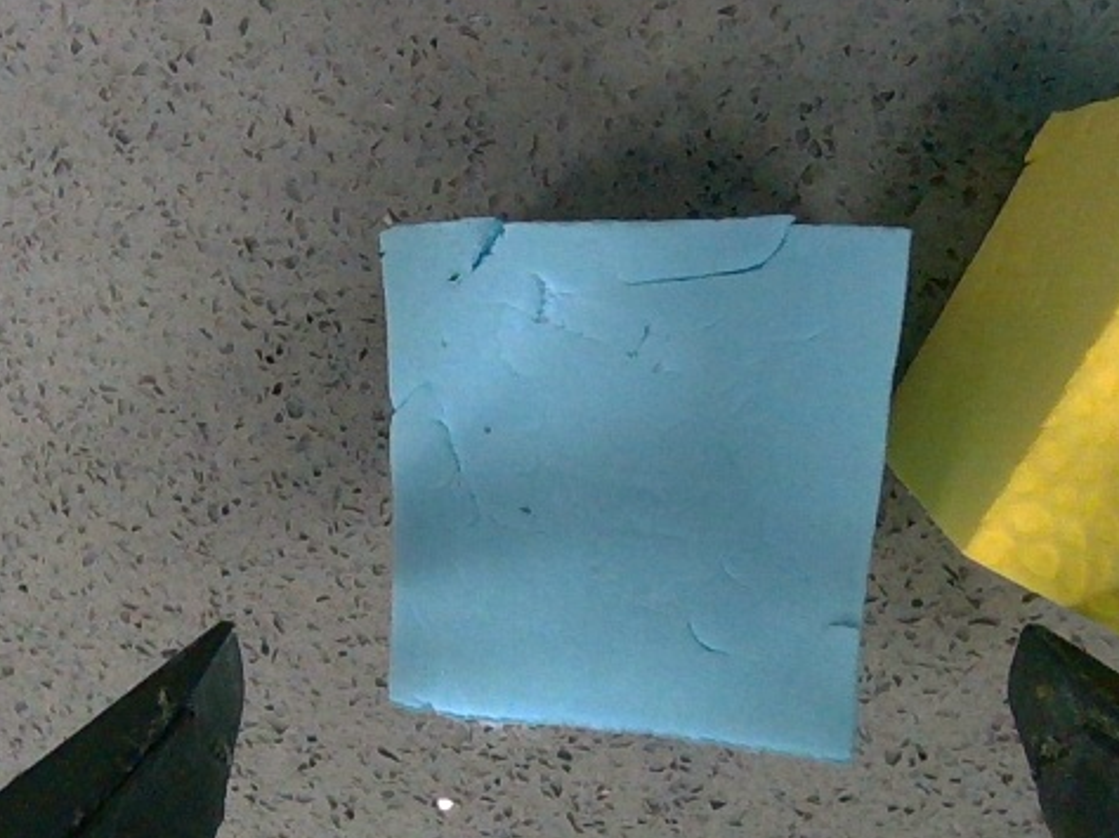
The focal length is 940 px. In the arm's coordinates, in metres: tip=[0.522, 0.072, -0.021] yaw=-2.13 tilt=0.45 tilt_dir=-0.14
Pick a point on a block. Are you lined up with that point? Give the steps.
Block: pixel (638, 423)
Where the gripper would land: (606, 631)
Gap right in the picture: about 0.003 m
Gap up in the picture: about 0.023 m
Picture right, in the arm's axes = (cos(yaw), sin(yaw)) = (cos(-2.13), sin(-2.13)) = (-0.531, -0.848)
Picture up, in the arm's axes = (-sin(yaw), cos(yaw)) = (0.848, -0.531)
Move = gap right * picture right + gap up * picture up = 0.003 * (-0.531, -0.848) + 0.023 * (0.848, -0.531) = (0.018, -0.015) m
New position = tip + move = (0.522, 0.072) + (0.018, -0.015) = (0.540, 0.057) m
Distance to move = sqrt(0.018^2 + (-0.015)^2) = 0.023 m
Lined up (within 0.02 m)? 0.023 >= 0.02, so no
